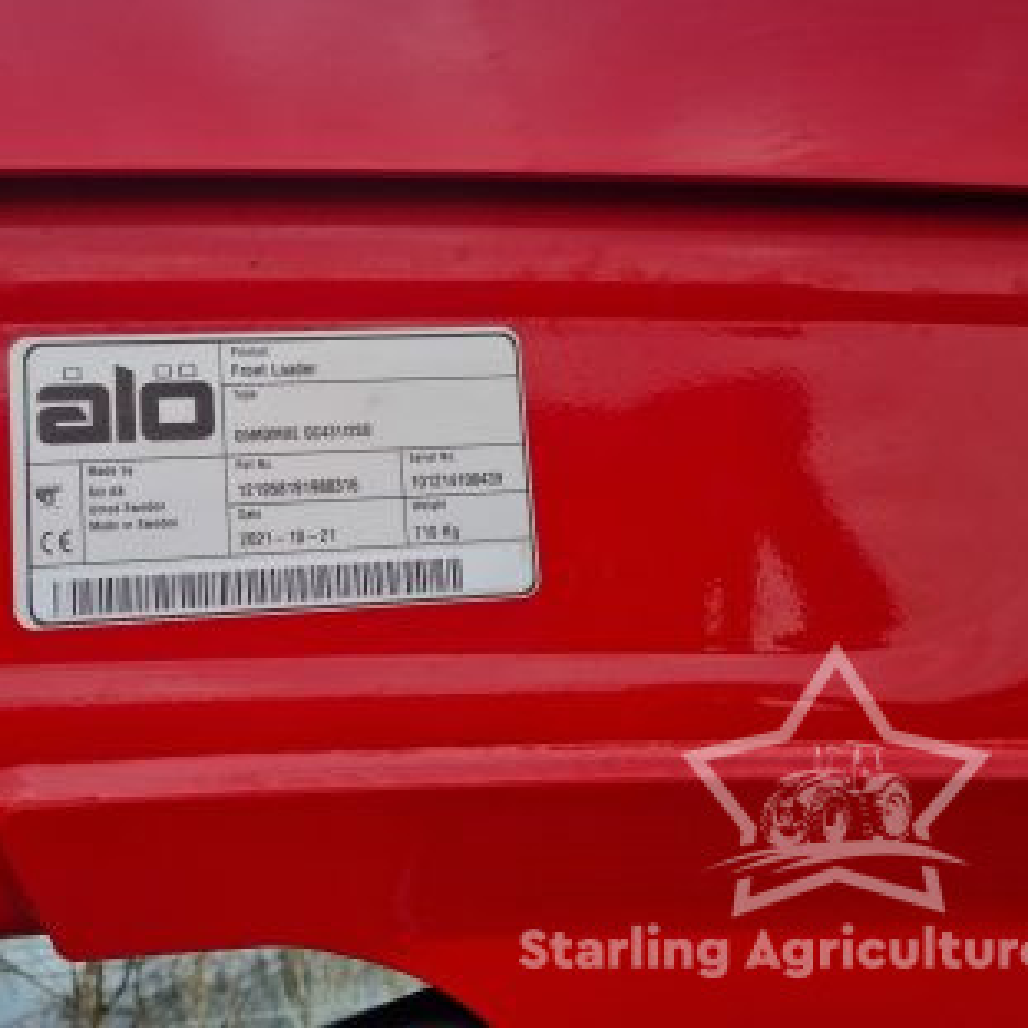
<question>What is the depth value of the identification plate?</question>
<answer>0.508 meters</answer>
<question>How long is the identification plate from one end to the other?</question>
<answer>0.099 meters</answer>
